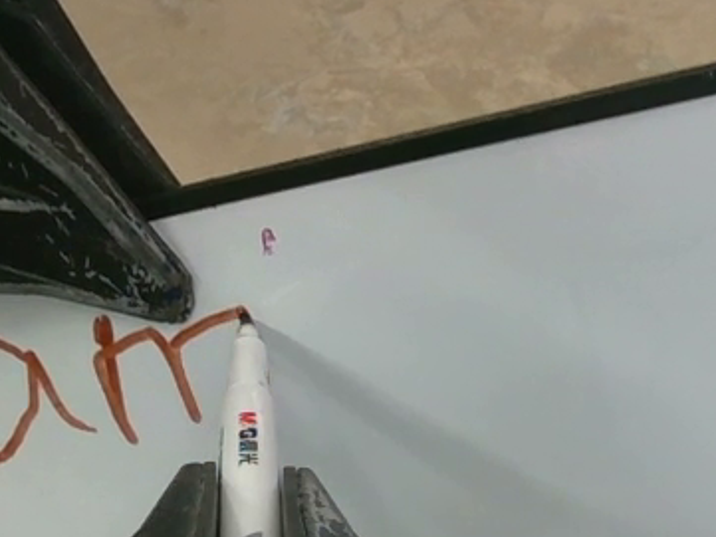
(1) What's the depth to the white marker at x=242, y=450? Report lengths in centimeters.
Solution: 13.4 cm
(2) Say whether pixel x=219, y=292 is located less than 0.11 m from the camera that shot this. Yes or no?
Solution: No
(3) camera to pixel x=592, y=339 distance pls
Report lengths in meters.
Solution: 0.179 m
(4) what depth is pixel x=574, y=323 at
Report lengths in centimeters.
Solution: 17.8 cm
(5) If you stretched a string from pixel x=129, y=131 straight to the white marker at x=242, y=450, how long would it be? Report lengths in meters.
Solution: 0.079 m
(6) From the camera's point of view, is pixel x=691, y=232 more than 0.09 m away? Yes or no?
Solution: Yes
